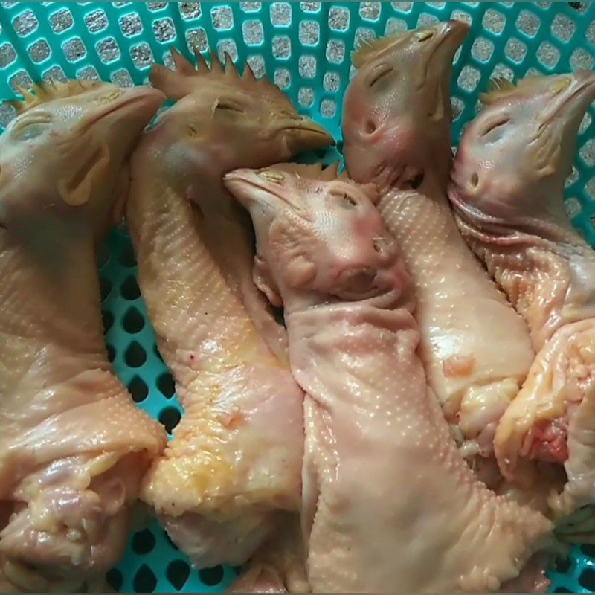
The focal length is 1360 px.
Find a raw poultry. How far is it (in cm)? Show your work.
Location: (216, 309)
Edge pixels: (197, 53), (230, 562)
Apparent size = sqrt((230 - 197)^2 + (562 - 53)^2) = 510 px
Actual size: about 17.5 cm
Distance from the camera = focal length * actual size / apparent size = 1360 * 17.5 / 510 = 46.7 cm
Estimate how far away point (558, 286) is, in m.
0.458
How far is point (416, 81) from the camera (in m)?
0.487
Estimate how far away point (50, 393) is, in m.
0.448
